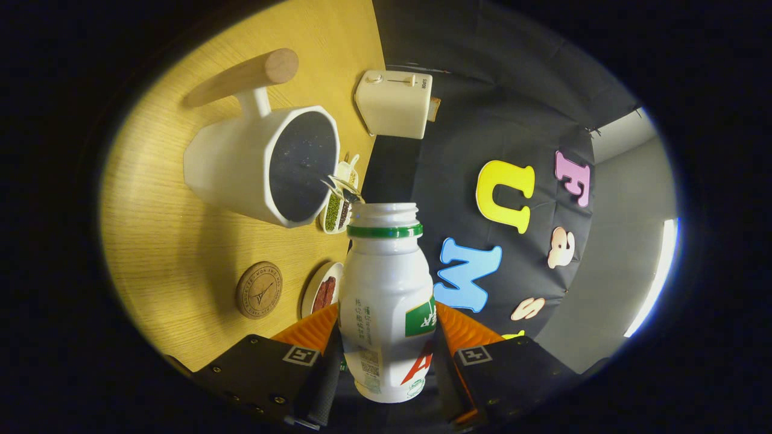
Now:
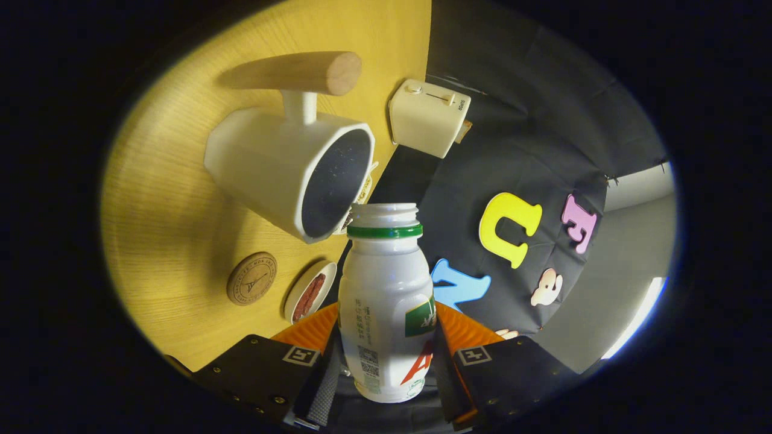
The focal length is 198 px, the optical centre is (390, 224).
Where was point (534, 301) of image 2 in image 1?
[552, 264]
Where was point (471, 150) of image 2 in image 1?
[449, 128]
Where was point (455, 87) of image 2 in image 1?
[417, 71]
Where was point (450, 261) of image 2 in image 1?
[456, 239]
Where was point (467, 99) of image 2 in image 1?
[428, 77]
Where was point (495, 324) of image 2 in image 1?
[517, 295]
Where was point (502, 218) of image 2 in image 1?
[496, 186]
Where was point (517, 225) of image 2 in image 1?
[514, 189]
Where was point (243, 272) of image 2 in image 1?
[248, 284]
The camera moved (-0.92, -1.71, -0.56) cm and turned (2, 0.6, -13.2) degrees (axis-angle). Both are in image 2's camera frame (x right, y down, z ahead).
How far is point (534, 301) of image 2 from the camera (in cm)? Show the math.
Same point in image 1: (552, 264)
Lens distortion: too large to triangulate
Depth: about 74.6 cm
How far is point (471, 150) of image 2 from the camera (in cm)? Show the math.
Same point in image 1: (449, 128)
Lens distortion: too large to triangulate
Depth: about 72.7 cm
